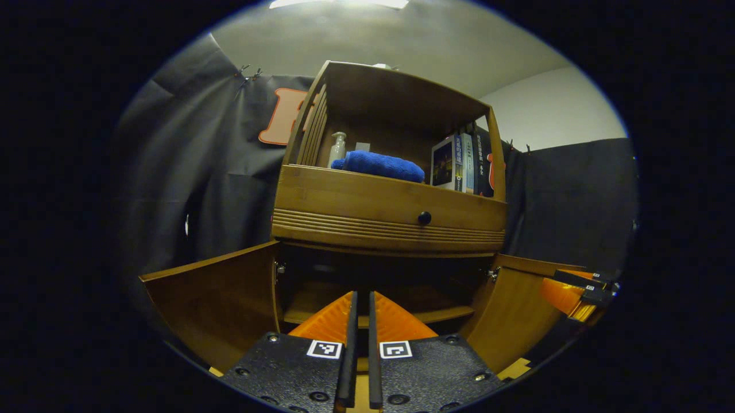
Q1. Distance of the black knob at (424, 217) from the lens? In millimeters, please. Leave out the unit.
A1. 318

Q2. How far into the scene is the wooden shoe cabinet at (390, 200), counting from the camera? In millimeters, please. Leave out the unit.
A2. 322

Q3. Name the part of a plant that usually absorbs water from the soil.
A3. The roots

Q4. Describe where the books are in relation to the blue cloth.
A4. The books are to the right of the blue cloth.

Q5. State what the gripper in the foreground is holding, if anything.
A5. Nothing

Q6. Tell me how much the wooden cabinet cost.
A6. Can't tell from the photo

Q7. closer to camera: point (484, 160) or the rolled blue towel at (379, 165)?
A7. rolled blue towel at (379, 165)

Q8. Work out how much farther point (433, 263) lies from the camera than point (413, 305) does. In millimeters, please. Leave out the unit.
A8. 215

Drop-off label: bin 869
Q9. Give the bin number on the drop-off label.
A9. 869

